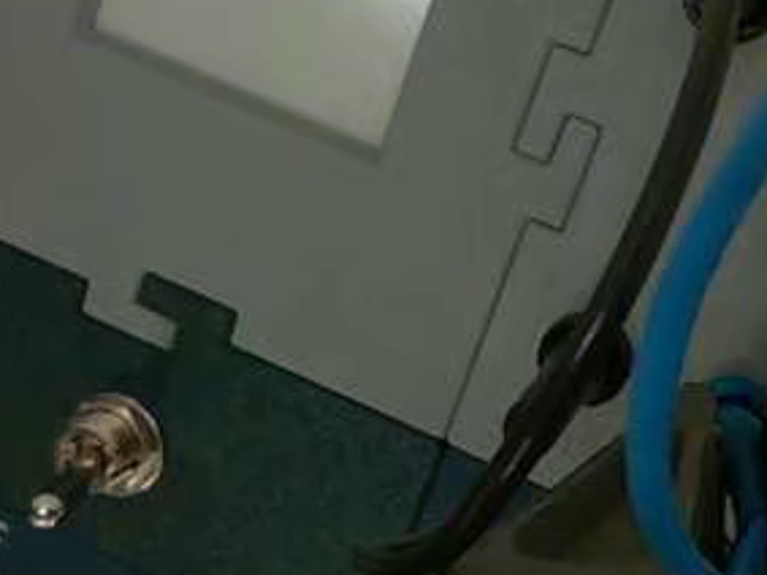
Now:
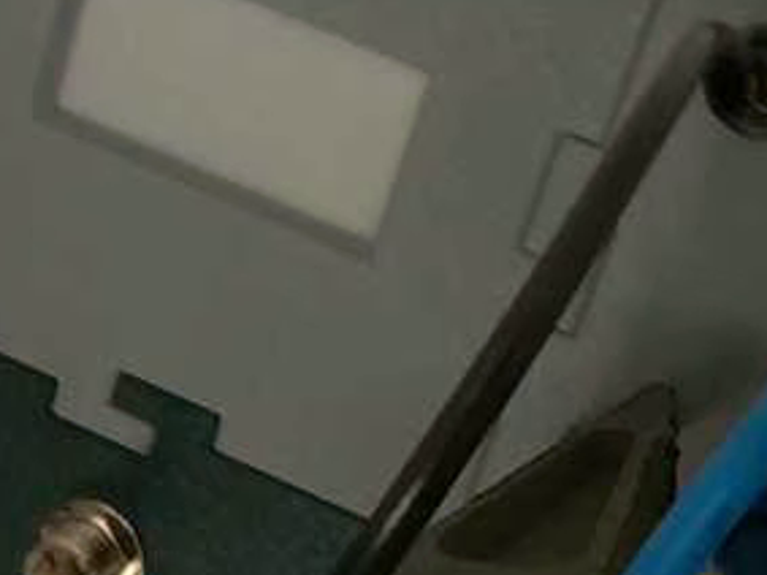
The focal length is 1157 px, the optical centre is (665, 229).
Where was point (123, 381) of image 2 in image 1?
[148, 280]
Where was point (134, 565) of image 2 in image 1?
[153, 456]
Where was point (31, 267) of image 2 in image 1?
[66, 174]
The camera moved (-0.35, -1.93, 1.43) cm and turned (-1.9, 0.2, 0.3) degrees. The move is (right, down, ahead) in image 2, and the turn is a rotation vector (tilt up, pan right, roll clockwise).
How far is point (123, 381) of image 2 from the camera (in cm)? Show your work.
In image 1: (148, 280)
Lens distortion: small
Corrected for the turn = (148, 280) rotated by (1.9, -0.2, -0.3) degrees = (144, 244)
Disparity in y = 244 - 381 = -137 px
Pixels from centre = 244 - 229 = 15 px
Depth = (focal length * move down - pixels from centre * move ahead) / disparity = (1157 * (-1.93) - 15 * 1.43) / (-137) = (-2233.01 - 21.45) / (-137) = -2254.46 / (-137) = 16.5 cm
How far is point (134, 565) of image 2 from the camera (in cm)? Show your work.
In image 1: (153, 456)
Lens distortion: small
Corrected for the turn = (153, 456) rotated by (1.9, -0.2, -0.3) degrees = (152, 419)
Disparity in y = 419 - 565 = -146 px
Pixels from centre = 419 - 229 = 190 px
Depth = (focal length * move down - pixels from centre * move ahead) / disparity = (1157 * (-1.93) - 190 * 1.43) / (-146) = (-2233.01 - 271.7) / (-146) = -2504.71 / (-146) = 17.2 cm
